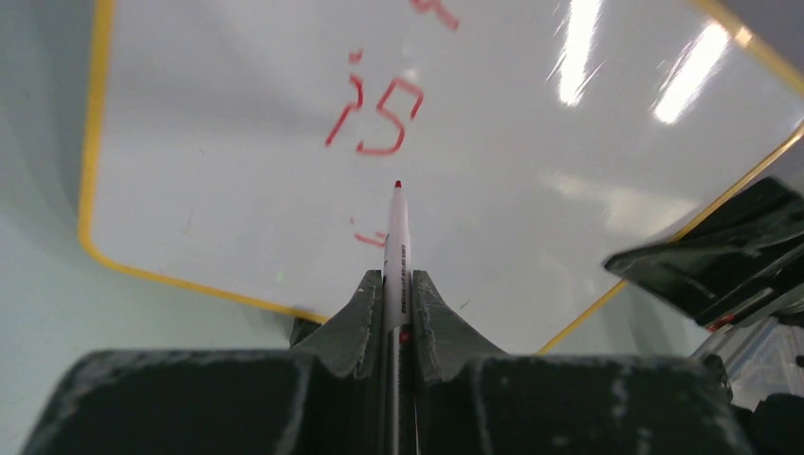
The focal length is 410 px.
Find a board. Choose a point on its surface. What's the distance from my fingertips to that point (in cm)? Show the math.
Where the fingertips would meet: at (400, 280), depth ≈ 14.9 cm
Board: at (568, 120), depth ≈ 21.6 cm
Ahead = object depth - fingertip depth = 21.6 - 14.9 = 6.7 cm
Right of the fingertips ≈ 8.8 cm
Down from the fingertips ≈ -7.6 cm
Straight-line distance = √(ahead² + right² + down²) = √(6.7² + 8.8² + (-7.6)²) = 13.4 cm
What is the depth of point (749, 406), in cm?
57.4
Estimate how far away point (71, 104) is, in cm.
26.1
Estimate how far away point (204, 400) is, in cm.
3.2
